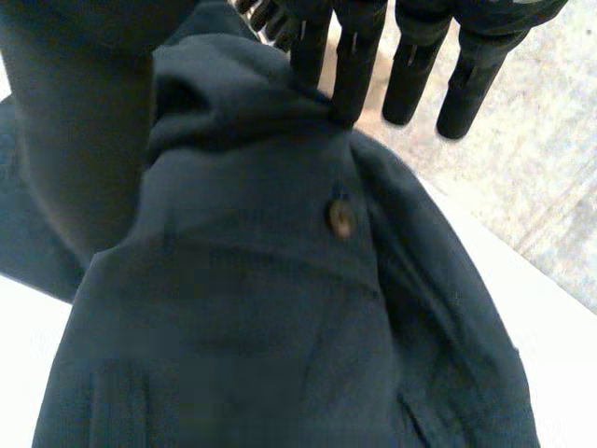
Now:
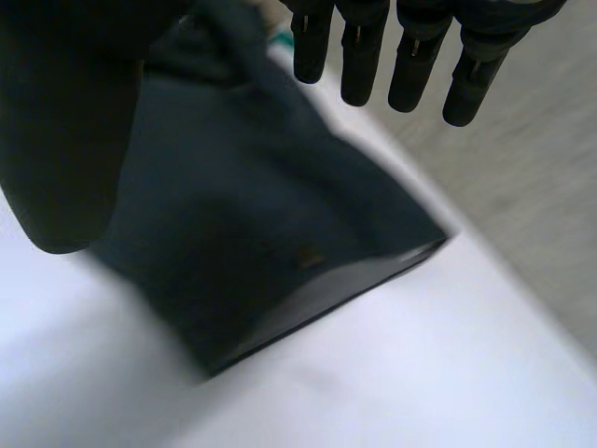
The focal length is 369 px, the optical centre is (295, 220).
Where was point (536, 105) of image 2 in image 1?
out of view
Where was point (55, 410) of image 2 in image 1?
out of view
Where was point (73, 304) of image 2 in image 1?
out of view
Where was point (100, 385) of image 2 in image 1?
out of view
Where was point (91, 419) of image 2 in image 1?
out of view
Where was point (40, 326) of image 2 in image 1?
out of view
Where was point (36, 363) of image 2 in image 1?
out of view
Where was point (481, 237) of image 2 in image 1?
out of view
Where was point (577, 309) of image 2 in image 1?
out of view
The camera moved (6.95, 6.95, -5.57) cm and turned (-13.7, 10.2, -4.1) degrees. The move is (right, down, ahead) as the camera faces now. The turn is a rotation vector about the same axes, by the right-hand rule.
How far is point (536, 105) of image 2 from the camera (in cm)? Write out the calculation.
Match in image 1: out of view, so can't triangulate
Depth by eye ≈ 56.6 cm
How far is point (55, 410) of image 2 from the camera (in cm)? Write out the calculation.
Match in image 1: out of view, so can't triangulate
Depth by eye ≈ 17.7 cm
